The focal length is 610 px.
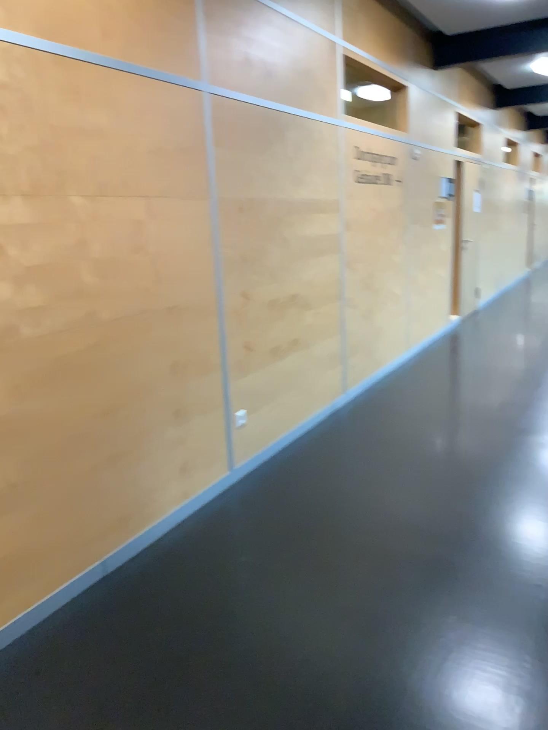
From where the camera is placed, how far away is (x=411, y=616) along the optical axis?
219 centimetres

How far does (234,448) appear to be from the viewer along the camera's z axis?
3.51m

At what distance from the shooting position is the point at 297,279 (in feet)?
13.4

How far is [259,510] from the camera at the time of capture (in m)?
3.05

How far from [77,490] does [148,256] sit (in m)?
1.05

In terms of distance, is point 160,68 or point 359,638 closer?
point 359,638

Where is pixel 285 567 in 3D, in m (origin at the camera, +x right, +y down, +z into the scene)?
(0.05, 0.88, 2.53)

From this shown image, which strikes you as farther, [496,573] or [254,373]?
[254,373]

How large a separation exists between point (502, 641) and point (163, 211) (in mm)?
2202

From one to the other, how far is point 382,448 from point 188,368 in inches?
55.8

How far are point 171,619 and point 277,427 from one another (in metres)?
1.84

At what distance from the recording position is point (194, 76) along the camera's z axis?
2947mm

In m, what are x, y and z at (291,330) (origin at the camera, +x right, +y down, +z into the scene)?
(0.12, -0.18, 4.07)

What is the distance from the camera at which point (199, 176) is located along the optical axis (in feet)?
9.98

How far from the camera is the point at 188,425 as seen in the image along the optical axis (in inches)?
122

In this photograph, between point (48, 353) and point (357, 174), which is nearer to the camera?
point (48, 353)

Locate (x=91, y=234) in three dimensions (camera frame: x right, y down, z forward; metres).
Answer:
(-0.72, -0.49, 2.42)

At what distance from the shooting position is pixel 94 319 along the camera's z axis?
2.47 m

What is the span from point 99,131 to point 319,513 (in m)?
1.99

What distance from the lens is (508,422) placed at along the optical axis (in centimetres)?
403

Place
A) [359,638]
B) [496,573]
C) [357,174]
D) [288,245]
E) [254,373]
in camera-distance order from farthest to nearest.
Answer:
[357,174] → [288,245] → [254,373] → [496,573] → [359,638]

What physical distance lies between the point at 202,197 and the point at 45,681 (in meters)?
2.20

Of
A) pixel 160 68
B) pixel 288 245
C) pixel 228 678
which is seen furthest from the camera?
pixel 288 245
